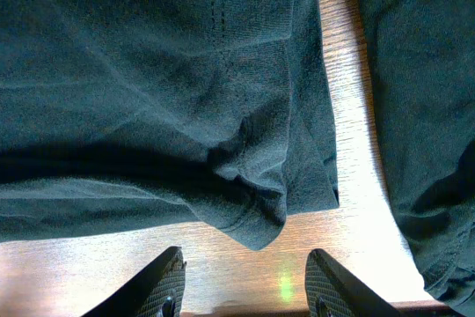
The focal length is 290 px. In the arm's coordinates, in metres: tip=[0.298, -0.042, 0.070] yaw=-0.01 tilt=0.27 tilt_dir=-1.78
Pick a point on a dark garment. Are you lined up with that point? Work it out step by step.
Dark garment: at (101, 92)
Going straight down, the gripper lands at: (250, 162)
Offset right in the picture ≈ -0.073 m
Offset up in the picture ≈ 0.024 m
Picture right, in the arm's axes = (cos(yaw), sin(yaw)) = (cos(-0.01), sin(-0.01)) = (1.000, -0.010)
Picture up, in the arm's axes = (-sin(yaw), cos(yaw)) = (0.010, 1.000)
Move = offset right × picture right + offset up × picture up = -0.073 × (1.000, -0.010) + 0.024 × (0.010, 1.000) = (-0.073, 0.025) m
New position = tip + move = (0.298, -0.042) + (-0.073, 0.025) = (0.225, -0.017) m
Length of the move = √((-0.073)² + 0.025²) = 0.077 m
Lined up (within 0.02 m)? 0.077 ≥ 0.02, so no
